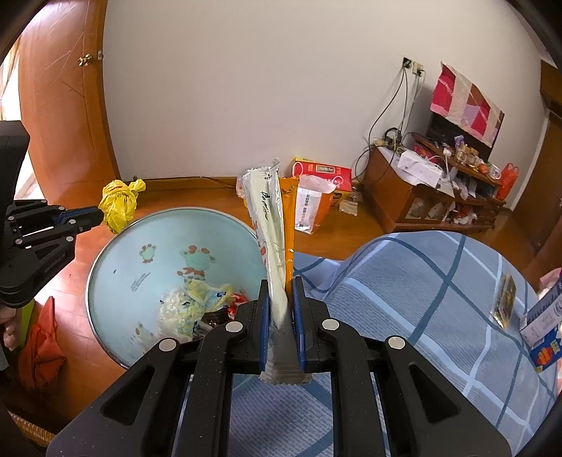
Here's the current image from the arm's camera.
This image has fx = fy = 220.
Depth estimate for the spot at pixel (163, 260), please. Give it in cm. about 30.8 cm
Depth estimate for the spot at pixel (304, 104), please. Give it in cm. about 109.9 cm
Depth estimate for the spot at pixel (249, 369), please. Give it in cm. about 6.4 cm
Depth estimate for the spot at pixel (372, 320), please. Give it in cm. about 17.5 cm
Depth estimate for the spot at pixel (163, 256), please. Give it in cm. about 30.6 cm
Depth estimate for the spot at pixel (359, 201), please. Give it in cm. about 145.1 cm
